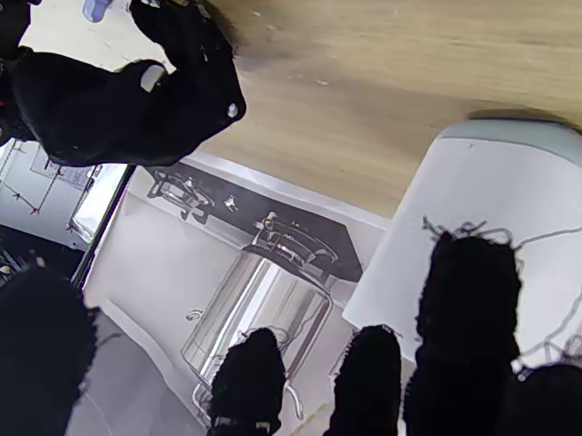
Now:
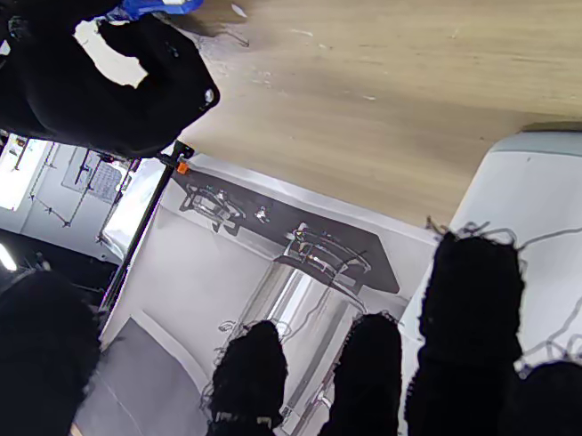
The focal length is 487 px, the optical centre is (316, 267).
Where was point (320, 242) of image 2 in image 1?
[289, 231]
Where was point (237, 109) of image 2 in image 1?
hidden
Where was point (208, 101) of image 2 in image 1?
moved
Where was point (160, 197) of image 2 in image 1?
[128, 184]
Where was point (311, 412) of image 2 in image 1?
hidden
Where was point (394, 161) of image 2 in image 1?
[354, 149]
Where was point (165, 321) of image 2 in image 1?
[132, 310]
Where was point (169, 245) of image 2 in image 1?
[136, 232]
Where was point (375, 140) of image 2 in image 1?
[334, 127]
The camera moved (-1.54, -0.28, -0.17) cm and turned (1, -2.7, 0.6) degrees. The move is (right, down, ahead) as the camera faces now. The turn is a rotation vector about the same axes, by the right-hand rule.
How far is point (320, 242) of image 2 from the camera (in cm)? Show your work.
Match in image 1: (289, 231)
Lens distortion: small
Without the rotation = (289, 231) rotated by (-1, 2.7, -0.6) degrees = (312, 240)
Parallax in x = 312 - 320 = -8 px, too small to triangulate
Depth ≈ 81.1 cm
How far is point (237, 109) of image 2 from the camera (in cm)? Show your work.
Match in image 1: hidden, so can't triangulate
Depth ≈ 49.4 cm
